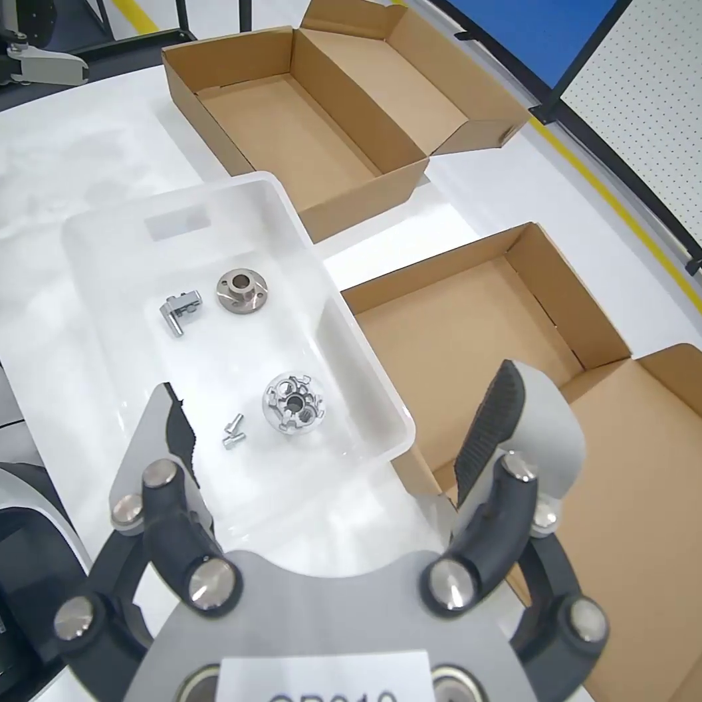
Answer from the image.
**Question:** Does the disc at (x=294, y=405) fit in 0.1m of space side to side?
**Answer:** Yes

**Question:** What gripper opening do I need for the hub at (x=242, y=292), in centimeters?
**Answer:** 5.5cm

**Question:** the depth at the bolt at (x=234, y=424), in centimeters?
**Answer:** 31.7cm

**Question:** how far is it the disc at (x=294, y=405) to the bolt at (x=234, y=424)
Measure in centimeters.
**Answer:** 6.7cm

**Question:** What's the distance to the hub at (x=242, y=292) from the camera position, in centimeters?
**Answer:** 34.7cm

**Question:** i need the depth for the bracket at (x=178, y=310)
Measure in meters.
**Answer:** 0.337m

